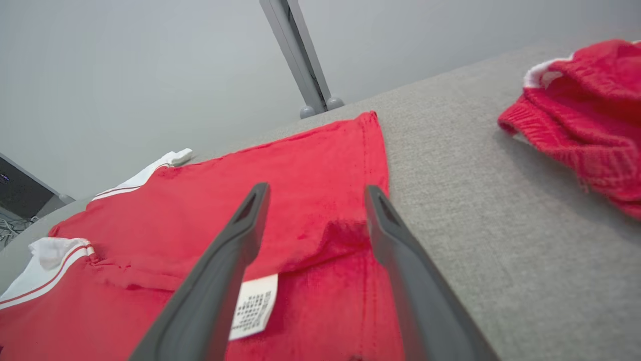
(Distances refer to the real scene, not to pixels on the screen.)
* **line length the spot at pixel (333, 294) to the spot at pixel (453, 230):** 7.3 centimeters
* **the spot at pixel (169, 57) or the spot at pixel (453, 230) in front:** the spot at pixel (453, 230)
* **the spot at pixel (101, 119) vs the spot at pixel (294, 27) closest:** the spot at pixel (294, 27)
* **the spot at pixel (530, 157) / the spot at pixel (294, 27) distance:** 49.1 centimeters
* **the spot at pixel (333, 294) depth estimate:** 12.7 centimeters
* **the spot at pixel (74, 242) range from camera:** 23.9 centimeters
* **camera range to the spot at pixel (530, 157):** 14.9 centimeters
